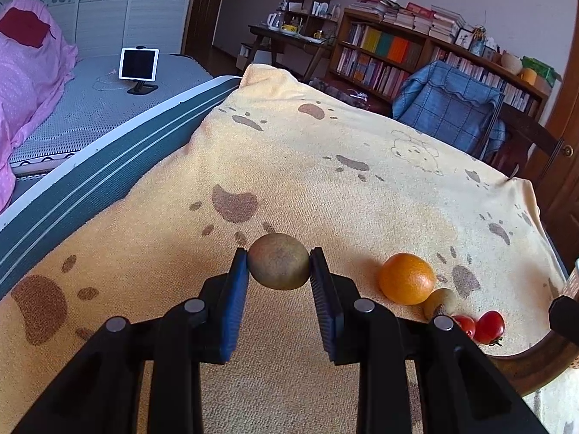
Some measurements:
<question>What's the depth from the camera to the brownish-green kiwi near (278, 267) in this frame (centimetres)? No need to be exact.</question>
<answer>11 centimetres</answer>
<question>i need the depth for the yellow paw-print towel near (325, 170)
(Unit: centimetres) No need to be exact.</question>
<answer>27 centimetres</answer>
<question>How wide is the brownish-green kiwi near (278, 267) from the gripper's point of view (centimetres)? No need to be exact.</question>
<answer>3 centimetres</answer>
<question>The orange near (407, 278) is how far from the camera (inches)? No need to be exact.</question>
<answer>6 inches</answer>
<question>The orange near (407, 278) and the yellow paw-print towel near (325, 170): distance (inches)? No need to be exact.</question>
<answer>6 inches</answer>
